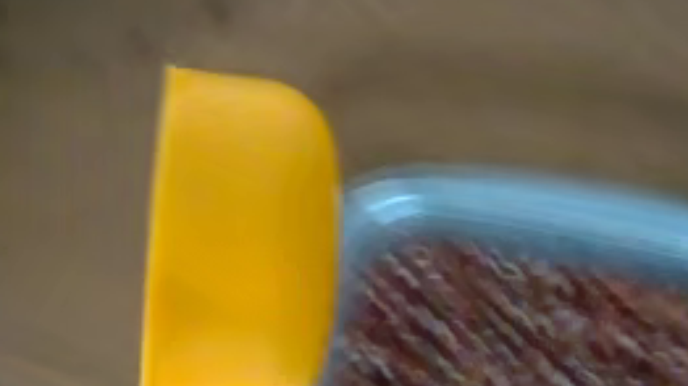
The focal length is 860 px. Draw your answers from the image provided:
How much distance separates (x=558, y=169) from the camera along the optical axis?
0.33 m

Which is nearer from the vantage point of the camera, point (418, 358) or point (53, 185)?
point (418, 358)

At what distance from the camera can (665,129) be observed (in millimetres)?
330

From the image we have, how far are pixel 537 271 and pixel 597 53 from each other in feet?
0.32

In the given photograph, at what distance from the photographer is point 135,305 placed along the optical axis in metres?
0.34

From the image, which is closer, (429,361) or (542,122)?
(429,361)

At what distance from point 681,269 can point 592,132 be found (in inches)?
3.10

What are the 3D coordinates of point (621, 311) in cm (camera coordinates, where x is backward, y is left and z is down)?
(-28.2, -8.2, 3.6)

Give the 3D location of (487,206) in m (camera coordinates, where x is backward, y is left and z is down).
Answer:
(-0.257, -0.039, 0.004)

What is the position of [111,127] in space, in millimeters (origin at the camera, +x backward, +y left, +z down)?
(-357, 100, -28)

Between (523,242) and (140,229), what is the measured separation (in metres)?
0.15

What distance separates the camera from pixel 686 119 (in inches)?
12.96

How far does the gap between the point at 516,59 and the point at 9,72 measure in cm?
21.6

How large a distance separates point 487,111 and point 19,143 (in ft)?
0.65

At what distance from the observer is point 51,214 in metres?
0.35

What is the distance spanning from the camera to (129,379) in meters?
0.33

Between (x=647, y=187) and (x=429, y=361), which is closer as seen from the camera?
(x=429, y=361)

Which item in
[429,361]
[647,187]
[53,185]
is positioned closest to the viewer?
[429,361]

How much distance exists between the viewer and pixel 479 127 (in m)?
0.34

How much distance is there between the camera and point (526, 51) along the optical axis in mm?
342

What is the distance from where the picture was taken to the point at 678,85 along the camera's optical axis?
332mm

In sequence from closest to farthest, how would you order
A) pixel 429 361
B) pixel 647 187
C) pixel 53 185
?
pixel 429 361 → pixel 647 187 → pixel 53 185
